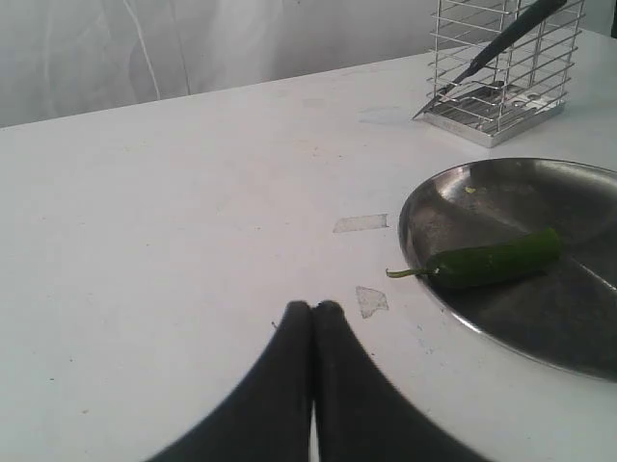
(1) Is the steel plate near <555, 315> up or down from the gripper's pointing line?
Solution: Down.
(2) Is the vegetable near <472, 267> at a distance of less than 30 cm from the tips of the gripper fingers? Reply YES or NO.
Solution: YES.
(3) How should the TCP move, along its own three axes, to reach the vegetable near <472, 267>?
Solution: Right: 0.115 m; down: 0.084 m; forward: 0.199 m.
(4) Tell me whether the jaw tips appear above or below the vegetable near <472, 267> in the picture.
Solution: Below.
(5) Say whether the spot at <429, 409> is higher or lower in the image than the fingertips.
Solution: Lower.
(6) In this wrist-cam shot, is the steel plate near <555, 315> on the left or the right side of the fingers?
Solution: Right.
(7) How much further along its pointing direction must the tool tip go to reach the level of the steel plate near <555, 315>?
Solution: 0.178 m.
